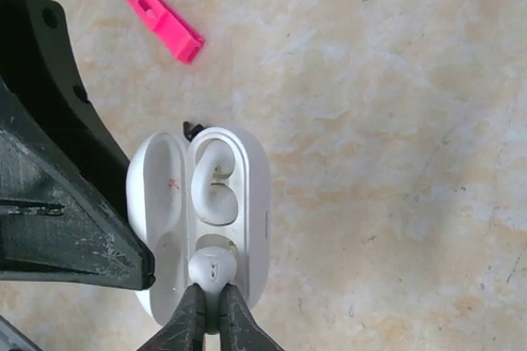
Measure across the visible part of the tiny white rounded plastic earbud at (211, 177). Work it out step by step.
True size ≈ 2.7 cm
Opposite edges: (209, 143), (216, 225)
Size in pixels = sqrt((216 - 209)^2 + (225 - 143)^2) = 82 px
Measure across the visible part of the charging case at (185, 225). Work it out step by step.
True size ≈ 4.4 cm
Opposite edges: (135, 230), (268, 217)
Size in pixels = sqrt((268 - 135)^2 + (230 - 217)^2) = 134 px
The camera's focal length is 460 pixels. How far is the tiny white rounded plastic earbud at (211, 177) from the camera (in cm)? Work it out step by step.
Depth = focal length * true size / size in pixels = 460 * 2.7 / 82 = 15.1 cm
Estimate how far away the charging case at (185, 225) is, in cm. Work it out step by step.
Depth = focal length * true size / size in pixels = 460 * 4.4 / 134 = 15.1 cm
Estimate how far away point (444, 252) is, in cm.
28.8
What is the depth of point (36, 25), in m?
0.17
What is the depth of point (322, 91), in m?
0.35
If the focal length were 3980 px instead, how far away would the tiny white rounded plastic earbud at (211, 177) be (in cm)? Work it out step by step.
Depth = focal length * true size / size in pixels = 3980 * 2.7 / 82 = 131.0 cm
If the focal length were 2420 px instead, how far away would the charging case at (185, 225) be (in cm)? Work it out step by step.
Depth = focal length * true size / size in pixels = 2420 * 4.4 / 134 = 79.5 cm
